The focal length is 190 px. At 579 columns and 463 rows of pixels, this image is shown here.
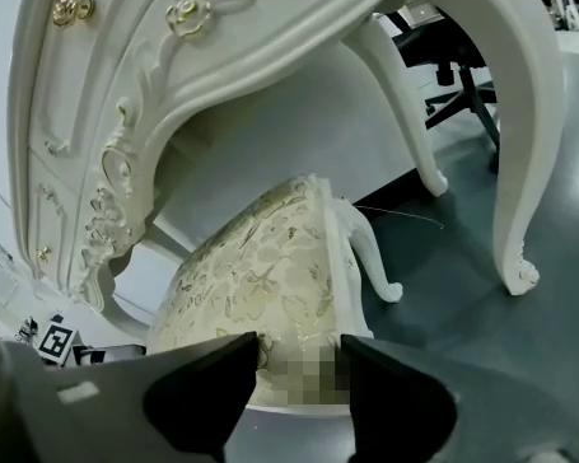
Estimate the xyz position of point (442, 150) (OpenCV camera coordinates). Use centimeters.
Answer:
(61.2, -33.9, 62.8)

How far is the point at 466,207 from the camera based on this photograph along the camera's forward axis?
44.2 cm

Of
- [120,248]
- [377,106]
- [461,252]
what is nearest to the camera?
[120,248]

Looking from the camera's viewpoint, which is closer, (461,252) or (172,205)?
(461,252)

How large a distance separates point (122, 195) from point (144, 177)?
3.3 cm

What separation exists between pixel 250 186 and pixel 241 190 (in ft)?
0.114

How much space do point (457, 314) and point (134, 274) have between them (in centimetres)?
114.8

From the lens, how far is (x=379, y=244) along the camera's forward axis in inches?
23.12

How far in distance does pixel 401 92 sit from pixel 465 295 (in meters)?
0.487

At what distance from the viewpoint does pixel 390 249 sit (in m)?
0.551

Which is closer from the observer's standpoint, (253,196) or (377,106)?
(377,106)

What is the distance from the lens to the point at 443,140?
652mm

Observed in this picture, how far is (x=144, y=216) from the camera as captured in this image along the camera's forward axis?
0.205 metres

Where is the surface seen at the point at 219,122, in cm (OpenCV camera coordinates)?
(-17.1, -26.6, 42.8)

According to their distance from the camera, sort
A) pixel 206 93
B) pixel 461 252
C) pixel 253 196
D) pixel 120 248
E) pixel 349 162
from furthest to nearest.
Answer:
pixel 253 196 > pixel 349 162 > pixel 461 252 > pixel 120 248 > pixel 206 93

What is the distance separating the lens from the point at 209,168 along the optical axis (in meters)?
0.570

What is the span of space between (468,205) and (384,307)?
39.6 centimetres

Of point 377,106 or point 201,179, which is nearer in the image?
point 377,106

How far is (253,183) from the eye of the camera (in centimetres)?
60.9

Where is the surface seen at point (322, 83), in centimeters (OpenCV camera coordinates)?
(7.9, -37.2, 41.7)

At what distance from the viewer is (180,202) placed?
657 millimetres

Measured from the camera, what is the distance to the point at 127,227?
196 millimetres

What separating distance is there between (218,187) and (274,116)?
11.37 inches
